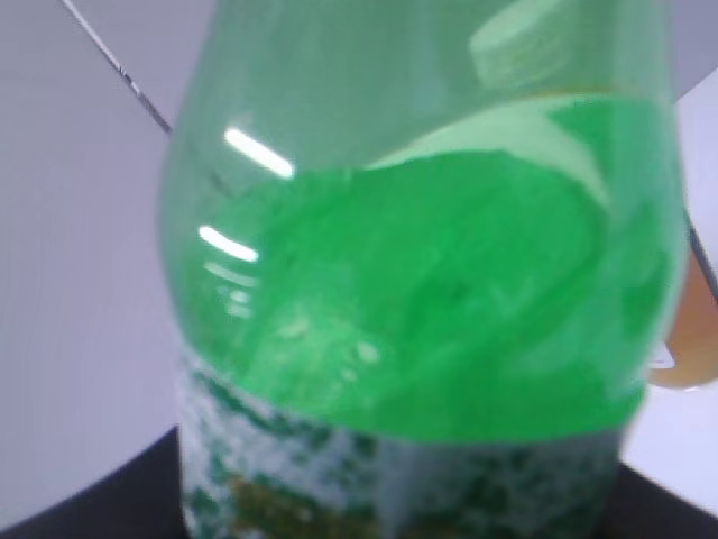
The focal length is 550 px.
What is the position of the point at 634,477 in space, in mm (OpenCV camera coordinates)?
(37, 31, 76)

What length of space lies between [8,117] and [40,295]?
0.339ft

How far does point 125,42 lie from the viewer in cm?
31.1

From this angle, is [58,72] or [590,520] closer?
[590,520]

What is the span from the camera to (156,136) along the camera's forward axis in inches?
12.93

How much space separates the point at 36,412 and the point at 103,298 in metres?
0.082

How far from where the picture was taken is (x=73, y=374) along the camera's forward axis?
343 millimetres

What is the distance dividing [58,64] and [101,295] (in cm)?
13.5

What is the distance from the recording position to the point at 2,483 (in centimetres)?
34.8

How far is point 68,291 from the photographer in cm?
33.4

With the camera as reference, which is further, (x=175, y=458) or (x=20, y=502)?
(x=20, y=502)

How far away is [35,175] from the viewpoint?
31.8 centimetres

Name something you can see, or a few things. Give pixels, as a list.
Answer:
- bottle (426, 302)

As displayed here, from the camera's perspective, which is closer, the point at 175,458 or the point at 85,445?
the point at 175,458

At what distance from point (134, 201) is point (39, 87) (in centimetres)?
7.8

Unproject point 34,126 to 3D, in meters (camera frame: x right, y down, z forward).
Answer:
(-0.185, -0.072, 0.312)

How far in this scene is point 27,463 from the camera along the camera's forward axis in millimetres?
347

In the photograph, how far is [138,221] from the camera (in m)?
0.337
